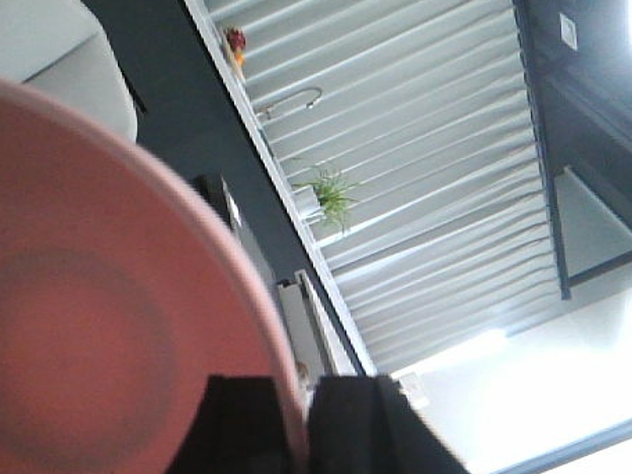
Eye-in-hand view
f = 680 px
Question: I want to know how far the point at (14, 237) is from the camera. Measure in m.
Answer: Close to 0.158 metres.

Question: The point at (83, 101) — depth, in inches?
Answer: Around 42.3 inches.

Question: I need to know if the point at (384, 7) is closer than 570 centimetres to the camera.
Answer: Yes.

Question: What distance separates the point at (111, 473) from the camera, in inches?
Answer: Roughly 6.6 inches.

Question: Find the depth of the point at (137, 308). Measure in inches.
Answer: Maybe 6.3 inches.

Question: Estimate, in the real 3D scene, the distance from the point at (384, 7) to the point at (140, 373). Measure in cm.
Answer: Somewhere around 375.2 centimetres.

